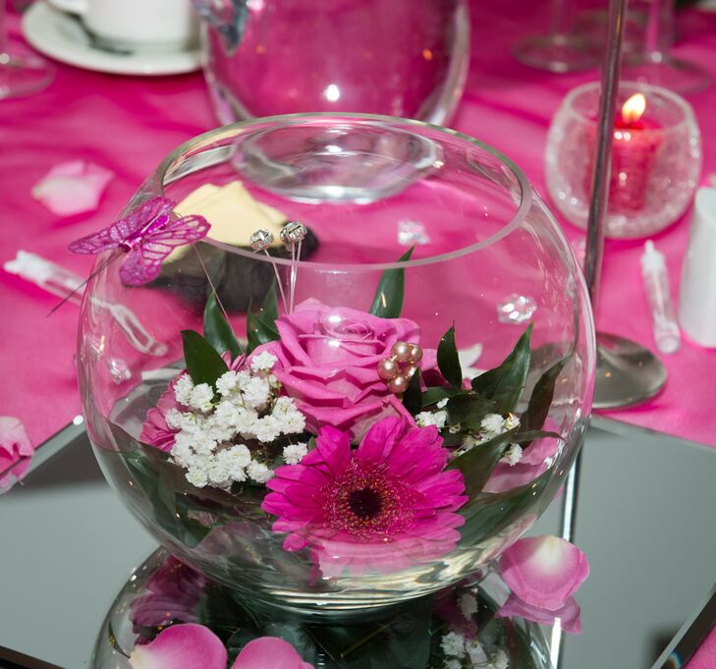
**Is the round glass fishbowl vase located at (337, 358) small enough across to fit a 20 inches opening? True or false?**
True

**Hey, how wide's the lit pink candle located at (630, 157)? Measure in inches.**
Probably around 1.5 inches.

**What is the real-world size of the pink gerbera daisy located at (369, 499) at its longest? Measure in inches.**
Roughly 3.0 inches.

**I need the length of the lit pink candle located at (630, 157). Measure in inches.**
I make the lit pink candle located at (630, 157) about 2.9 inches.

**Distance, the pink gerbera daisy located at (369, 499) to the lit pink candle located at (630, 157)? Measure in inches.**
Estimated: 19.0 inches.

